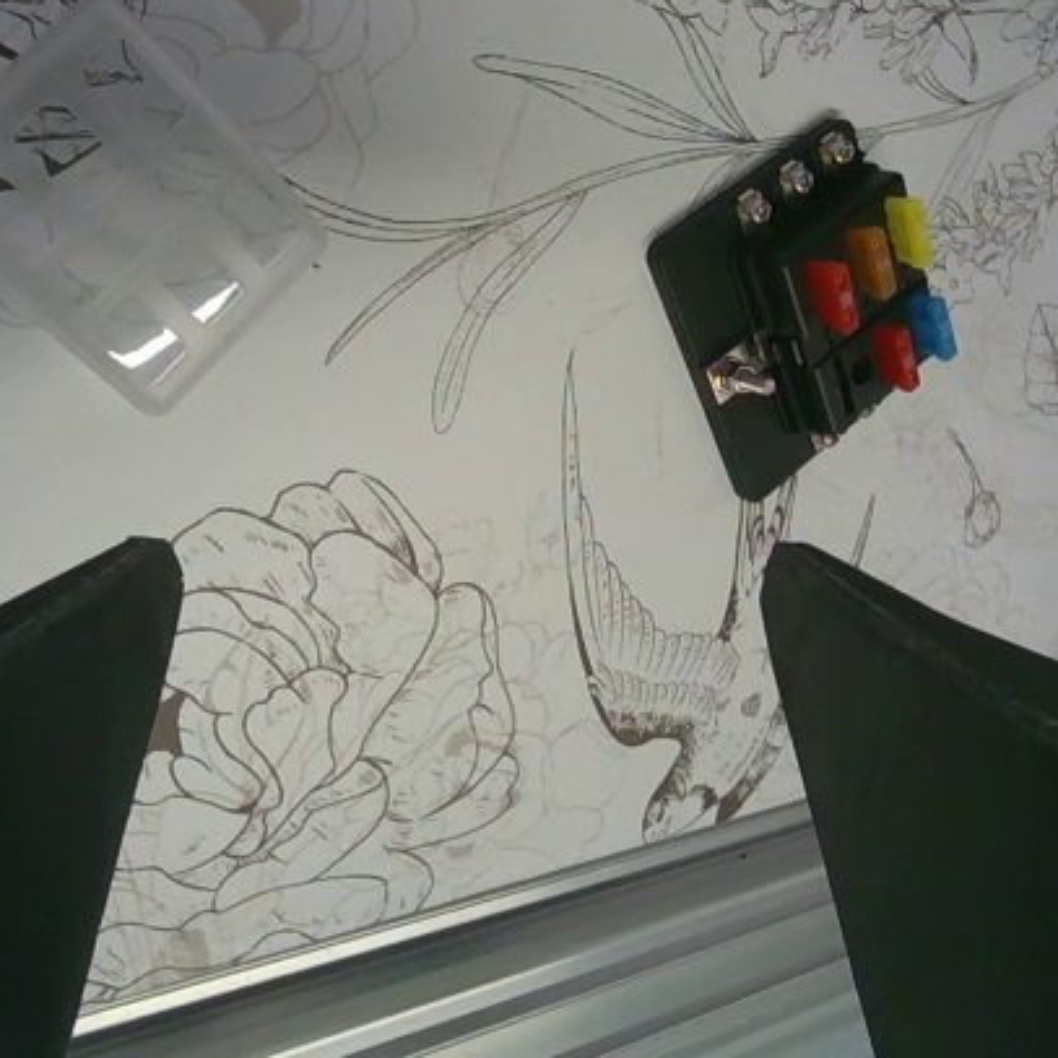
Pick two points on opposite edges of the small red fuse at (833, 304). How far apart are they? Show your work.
Real span ≈ 1.9 cm
Edge pixels: (825, 261), (840, 335)
Apparent span = √((840 - 825)² + (335 - 261)²) = 76 px
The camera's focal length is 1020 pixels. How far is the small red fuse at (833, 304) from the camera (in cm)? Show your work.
Depth = focal length · real span / apparent span = 1020 · 1.9 / 76 = 25.5 cm
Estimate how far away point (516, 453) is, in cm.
25.3
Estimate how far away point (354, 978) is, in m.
0.279
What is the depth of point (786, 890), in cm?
36.0
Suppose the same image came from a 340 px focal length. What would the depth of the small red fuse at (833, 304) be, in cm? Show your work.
Depth = focal length · real span / apparent span = 340 · 1.9 / 76 = 8.5 cm
